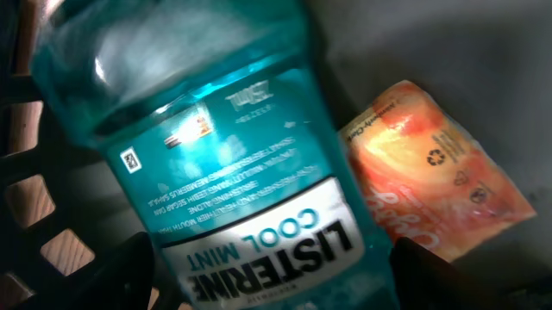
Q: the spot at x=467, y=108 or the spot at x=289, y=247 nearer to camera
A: the spot at x=289, y=247
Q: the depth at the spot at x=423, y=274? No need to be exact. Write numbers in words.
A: eight centimetres
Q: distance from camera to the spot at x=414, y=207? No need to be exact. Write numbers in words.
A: nine centimetres
